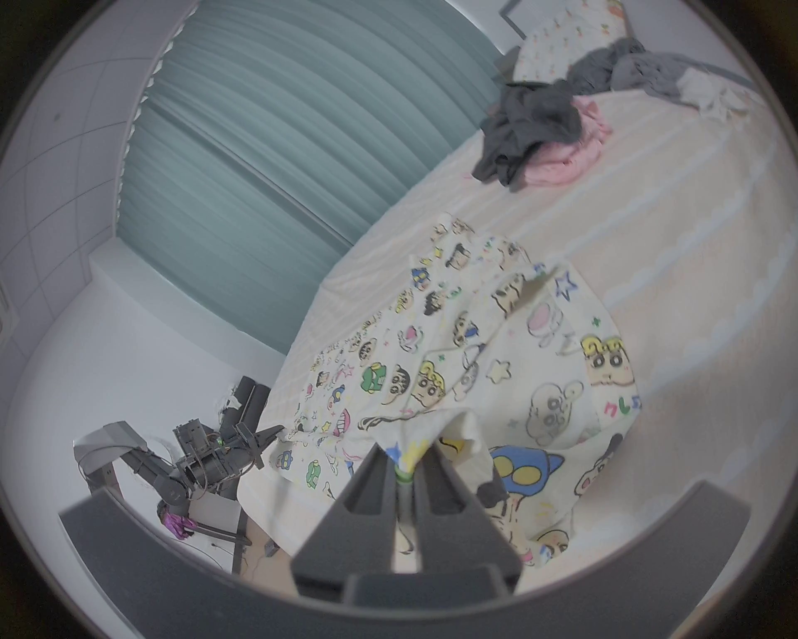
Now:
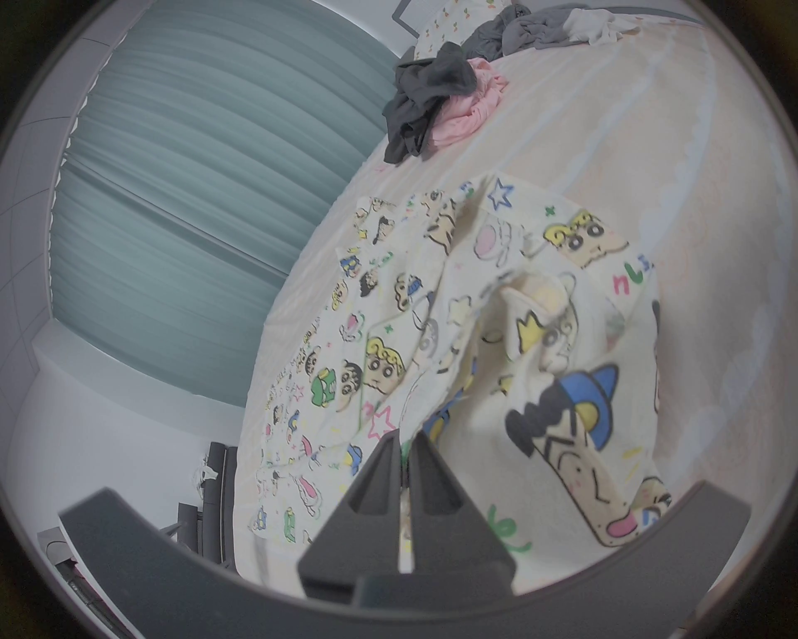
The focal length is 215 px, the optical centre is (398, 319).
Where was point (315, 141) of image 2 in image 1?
[404, 122]
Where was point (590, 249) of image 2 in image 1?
[603, 374]
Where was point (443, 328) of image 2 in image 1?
[482, 377]
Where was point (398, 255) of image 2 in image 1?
[466, 293]
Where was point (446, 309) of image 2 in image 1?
[488, 364]
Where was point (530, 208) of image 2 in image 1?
[582, 310]
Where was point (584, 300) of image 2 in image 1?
[580, 408]
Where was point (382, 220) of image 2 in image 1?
[458, 246]
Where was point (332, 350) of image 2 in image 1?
[387, 350]
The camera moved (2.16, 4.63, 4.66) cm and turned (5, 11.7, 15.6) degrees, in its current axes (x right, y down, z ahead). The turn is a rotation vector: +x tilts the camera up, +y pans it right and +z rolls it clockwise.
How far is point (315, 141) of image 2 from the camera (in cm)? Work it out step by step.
In image 1: (404, 122)
Lens distortion: too large to triangulate
Estimated depth ≈ 103.4 cm
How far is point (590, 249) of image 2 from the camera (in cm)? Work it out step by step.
In image 1: (603, 374)
Lens distortion: too large to triangulate
Estimated depth ≈ 8.3 cm
